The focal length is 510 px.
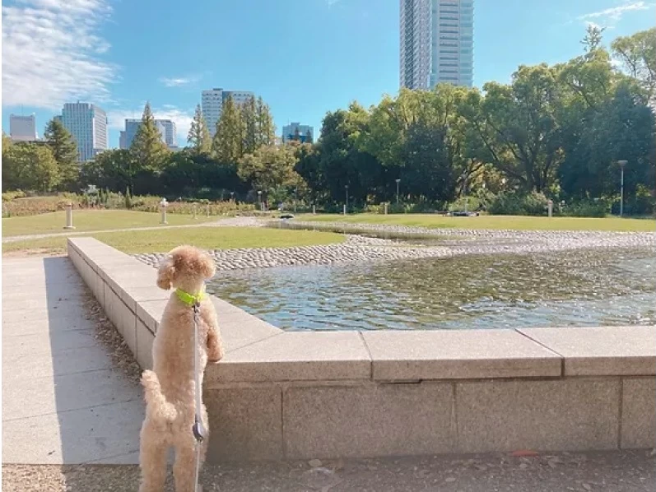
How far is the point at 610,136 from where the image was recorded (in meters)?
36.8

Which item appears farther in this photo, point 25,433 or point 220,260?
point 220,260

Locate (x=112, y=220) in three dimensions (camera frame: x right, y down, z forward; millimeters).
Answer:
(-11186, -1303, 26541)

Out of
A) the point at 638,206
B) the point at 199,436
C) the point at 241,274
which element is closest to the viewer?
the point at 199,436

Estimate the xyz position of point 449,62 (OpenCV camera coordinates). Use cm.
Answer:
(1609, -2430, 6755)

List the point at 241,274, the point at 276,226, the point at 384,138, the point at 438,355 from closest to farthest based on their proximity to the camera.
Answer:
the point at 438,355
the point at 241,274
the point at 276,226
the point at 384,138

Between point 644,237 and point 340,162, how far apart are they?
37.7 meters

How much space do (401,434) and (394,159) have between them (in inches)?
1924

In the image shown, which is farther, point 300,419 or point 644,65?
point 644,65

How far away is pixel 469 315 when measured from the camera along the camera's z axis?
685 centimetres

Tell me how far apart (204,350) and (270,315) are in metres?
4.56

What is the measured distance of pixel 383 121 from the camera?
51.3 m

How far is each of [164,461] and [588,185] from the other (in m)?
43.6

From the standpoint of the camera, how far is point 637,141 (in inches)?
1449

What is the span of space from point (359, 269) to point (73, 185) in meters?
61.5

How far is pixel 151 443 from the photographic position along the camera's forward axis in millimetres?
2192

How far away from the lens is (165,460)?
224cm

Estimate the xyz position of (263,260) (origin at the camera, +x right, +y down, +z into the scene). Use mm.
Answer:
(-1537, 345, 12251)

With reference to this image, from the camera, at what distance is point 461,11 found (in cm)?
5746

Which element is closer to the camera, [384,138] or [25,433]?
[25,433]

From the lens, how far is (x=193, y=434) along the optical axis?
2174 mm

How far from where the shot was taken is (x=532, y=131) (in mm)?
43048

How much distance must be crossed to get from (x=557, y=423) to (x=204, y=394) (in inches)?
70.8
